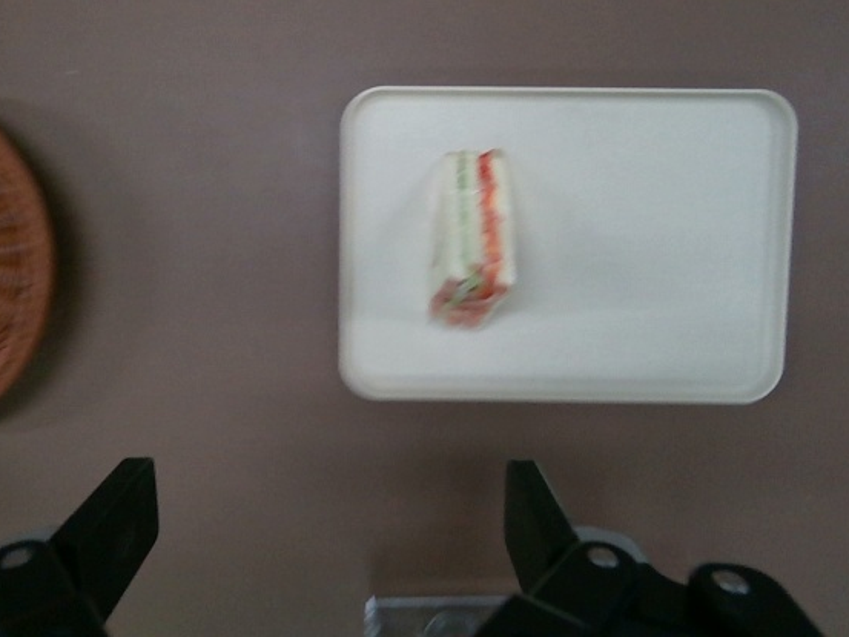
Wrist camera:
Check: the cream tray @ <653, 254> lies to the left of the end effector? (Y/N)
N
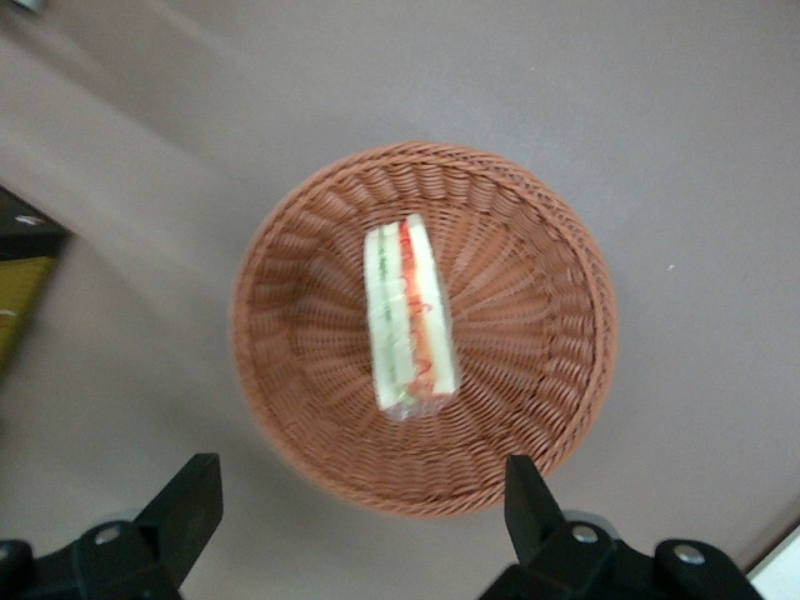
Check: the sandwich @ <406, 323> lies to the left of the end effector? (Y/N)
N
